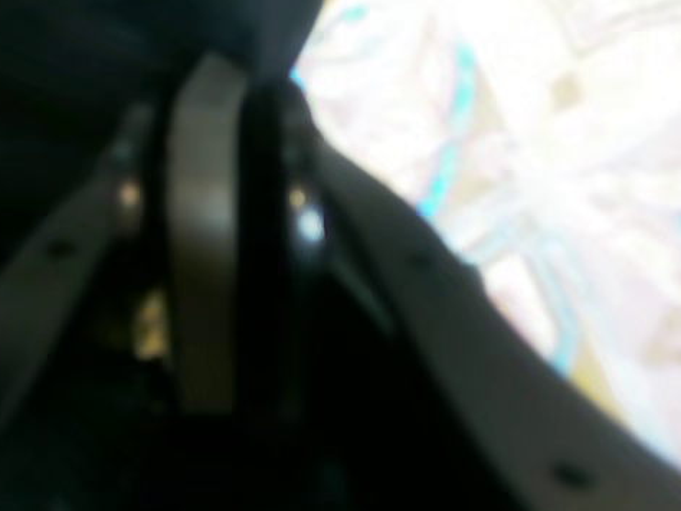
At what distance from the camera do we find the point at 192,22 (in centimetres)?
14.1

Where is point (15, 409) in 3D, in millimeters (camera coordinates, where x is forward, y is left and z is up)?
(59, 25, -12)

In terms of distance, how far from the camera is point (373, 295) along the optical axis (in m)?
0.080

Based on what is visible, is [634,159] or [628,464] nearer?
[628,464]

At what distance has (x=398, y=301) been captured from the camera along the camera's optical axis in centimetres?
7.6

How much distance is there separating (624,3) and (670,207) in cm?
4.6

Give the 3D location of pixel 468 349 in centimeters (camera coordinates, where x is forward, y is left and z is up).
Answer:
(7.2, -1.1, -0.8)

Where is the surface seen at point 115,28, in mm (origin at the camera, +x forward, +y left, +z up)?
(140, 42, 42)

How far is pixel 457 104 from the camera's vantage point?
0.169 meters

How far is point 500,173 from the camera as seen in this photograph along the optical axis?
172 millimetres

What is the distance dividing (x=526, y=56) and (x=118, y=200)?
11.4cm

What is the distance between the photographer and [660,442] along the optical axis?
18.1 centimetres

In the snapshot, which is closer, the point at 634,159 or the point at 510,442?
the point at 510,442

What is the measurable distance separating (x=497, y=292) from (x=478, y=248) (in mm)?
10

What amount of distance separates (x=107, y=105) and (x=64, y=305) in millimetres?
77

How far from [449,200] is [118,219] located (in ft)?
0.317

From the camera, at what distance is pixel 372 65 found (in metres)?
0.165

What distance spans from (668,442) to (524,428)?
13.3cm

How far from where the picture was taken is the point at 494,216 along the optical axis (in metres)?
0.172

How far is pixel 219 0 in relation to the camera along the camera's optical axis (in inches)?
5.56
